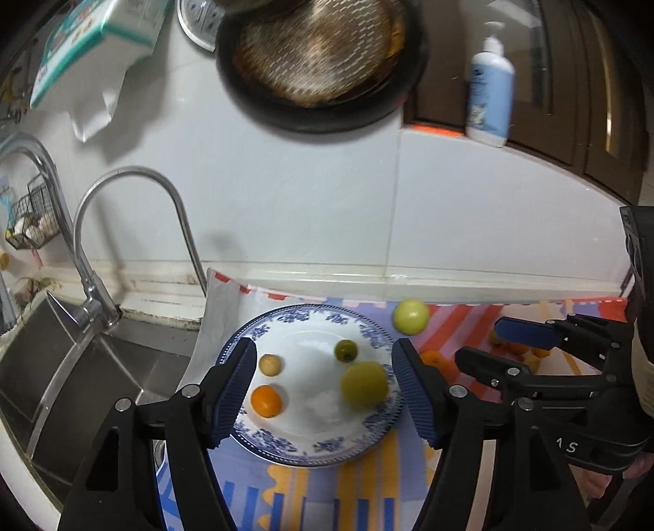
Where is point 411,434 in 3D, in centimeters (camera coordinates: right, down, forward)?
(8.8, 15.8, 20.7)

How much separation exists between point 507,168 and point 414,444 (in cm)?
33.9

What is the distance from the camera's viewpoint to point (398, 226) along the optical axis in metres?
0.306

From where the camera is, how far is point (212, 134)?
248 millimetres

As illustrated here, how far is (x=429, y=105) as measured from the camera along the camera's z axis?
0.860ft

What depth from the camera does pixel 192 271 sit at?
1.202 ft

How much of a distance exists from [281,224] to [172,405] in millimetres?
277

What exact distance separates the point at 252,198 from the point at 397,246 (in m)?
0.198

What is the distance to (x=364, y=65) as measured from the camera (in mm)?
165

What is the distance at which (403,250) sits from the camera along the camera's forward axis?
326 mm

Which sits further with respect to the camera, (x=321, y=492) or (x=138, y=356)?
(x=138, y=356)

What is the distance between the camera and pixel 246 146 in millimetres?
258

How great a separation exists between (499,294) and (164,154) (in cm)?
54.2

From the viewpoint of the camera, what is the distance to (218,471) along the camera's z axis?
0.170 metres

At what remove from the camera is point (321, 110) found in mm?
205

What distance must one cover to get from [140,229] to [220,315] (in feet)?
0.756

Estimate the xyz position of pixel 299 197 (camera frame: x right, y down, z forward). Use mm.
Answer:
(-30, -98, 295)

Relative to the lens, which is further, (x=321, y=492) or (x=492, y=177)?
(x=492, y=177)

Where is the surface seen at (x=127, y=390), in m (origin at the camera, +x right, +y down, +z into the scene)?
(-0.281, 0.161, 0.250)

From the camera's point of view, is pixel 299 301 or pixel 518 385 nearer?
pixel 518 385

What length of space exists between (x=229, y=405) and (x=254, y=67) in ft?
0.870

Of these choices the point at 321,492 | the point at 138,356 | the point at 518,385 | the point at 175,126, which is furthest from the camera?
the point at 138,356

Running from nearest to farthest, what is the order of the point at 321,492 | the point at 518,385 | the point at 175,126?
the point at 518,385, the point at 321,492, the point at 175,126
